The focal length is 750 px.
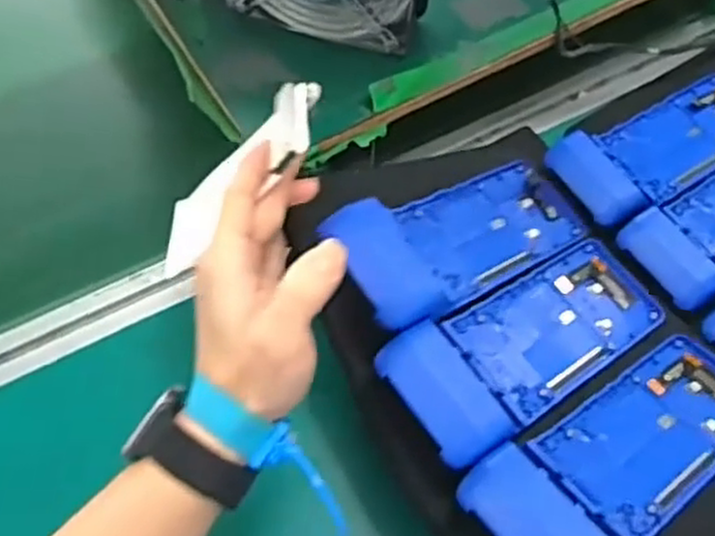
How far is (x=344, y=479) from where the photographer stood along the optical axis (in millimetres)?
518

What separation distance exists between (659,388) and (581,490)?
10.4cm

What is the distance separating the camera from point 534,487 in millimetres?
392

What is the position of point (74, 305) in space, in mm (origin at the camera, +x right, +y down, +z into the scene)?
(-220, 29, 608)

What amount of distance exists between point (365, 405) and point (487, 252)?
0.145 metres

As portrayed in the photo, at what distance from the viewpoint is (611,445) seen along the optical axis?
0.456m

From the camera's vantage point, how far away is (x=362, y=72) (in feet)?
1.891

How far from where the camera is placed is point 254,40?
59.2 cm

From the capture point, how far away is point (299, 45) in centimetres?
59.1

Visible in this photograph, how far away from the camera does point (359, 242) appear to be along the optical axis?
0.444m

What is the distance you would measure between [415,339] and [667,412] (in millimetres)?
180

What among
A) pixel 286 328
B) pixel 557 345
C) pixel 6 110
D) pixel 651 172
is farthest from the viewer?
pixel 6 110

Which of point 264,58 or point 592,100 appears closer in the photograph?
point 264,58

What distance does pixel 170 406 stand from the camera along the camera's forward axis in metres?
0.389

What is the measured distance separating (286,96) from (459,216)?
16.0 cm

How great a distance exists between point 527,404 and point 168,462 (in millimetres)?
215

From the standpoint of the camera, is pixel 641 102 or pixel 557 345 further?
pixel 641 102

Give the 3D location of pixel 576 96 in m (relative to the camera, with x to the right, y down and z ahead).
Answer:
(0.210, -0.165, 0.707)

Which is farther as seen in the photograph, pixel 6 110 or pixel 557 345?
pixel 6 110

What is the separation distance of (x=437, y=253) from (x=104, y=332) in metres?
0.267

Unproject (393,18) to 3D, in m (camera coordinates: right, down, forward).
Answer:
(0.026, -0.183, 0.548)

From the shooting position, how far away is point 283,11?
57.8cm

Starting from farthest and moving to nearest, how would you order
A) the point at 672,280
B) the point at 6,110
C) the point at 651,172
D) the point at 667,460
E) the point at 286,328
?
1. the point at 6,110
2. the point at 651,172
3. the point at 672,280
4. the point at 667,460
5. the point at 286,328
